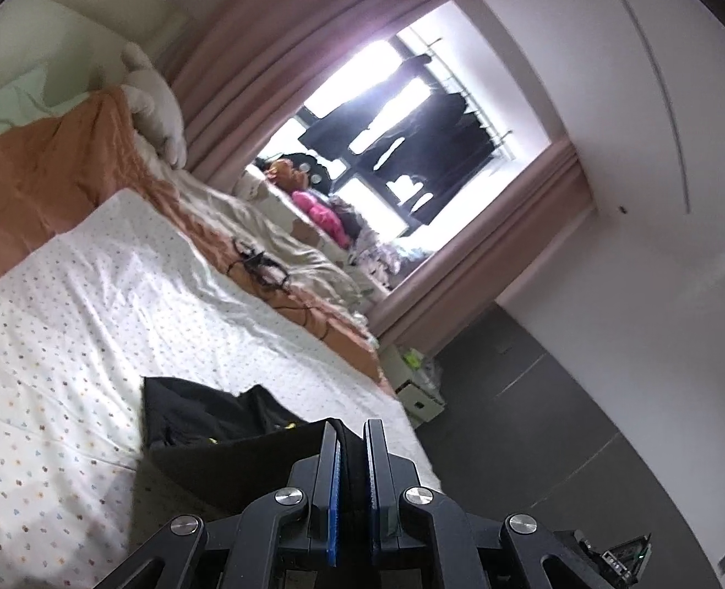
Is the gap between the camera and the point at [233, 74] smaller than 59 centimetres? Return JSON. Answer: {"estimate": false}
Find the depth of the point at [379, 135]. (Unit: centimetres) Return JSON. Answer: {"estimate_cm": 247.9}
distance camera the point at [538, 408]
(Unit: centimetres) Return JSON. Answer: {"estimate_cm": 170.9}
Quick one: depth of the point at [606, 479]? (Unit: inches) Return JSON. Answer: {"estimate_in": 46.5}
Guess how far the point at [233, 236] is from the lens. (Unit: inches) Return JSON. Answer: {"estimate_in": 44.2}
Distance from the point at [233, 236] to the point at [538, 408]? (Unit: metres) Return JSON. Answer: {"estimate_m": 1.810}
